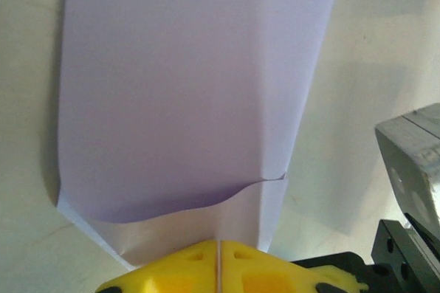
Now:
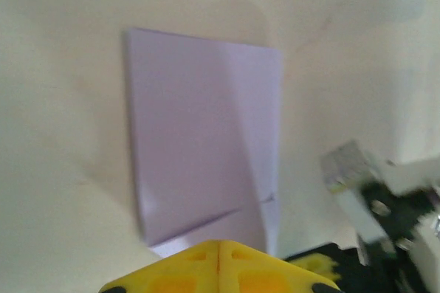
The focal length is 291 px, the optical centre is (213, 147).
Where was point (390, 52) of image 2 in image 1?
[431, 20]
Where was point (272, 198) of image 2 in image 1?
[275, 179]
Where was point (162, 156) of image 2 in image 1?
[104, 58]
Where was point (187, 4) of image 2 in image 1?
out of view
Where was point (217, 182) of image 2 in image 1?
[203, 138]
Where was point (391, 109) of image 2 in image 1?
[412, 94]
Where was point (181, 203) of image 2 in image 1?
[134, 163]
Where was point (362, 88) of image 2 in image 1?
[397, 55]
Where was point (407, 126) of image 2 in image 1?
hidden
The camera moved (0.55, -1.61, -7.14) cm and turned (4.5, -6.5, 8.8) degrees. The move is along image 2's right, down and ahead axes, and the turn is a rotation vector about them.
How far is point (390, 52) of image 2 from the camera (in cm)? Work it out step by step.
In image 1: (431, 20)
Lens distortion: small
Corrected for the turn = (431, 20) rotated by (-4.5, 6.5, -8.8) degrees = (455, 0)
Disparity in x = 455 − 390 = 65 px
Pixels from centre = 455 − 213 = 242 px
Depth = (focal length × move right − pixels from centre × move ahead) / disparity = (291 × 0.55 − 242 × (-7.14)) / 65 = (160.05 − (-1727.88)) / 65 = 1887.93 / 65 = 29.0 cm
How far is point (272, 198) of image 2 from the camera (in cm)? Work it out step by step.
In image 1: (275, 179)
Lens distortion: small
Corrected for the turn = (275, 179) rotated by (-4.5, 6.5, -8.8) degrees = (318, 191)
Disparity in x = 318 − 272 = 46 px
Pixels from centre = 318 − 213 = 105 px
Depth = (focal length × move right − pixels from centre × move ahead) / disparity = (291 × 0.55 − 105 × (-7.14)) / 46 = (160.05 − (-749.7)) / 46 = 909.75 / 46 = 19.8 cm
